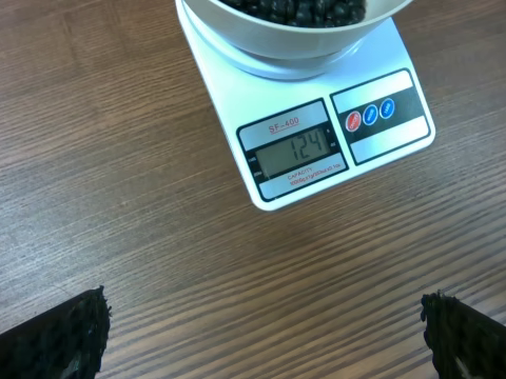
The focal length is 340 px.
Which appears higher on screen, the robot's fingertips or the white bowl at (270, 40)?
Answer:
the white bowl at (270, 40)
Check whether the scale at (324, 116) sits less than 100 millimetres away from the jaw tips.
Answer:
no
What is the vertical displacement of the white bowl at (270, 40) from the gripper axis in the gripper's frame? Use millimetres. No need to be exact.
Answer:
64 millimetres up
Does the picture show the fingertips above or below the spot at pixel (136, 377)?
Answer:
above
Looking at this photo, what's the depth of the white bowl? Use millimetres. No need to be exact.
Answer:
176 millimetres
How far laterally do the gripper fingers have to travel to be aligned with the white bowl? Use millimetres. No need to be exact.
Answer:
2 millimetres left
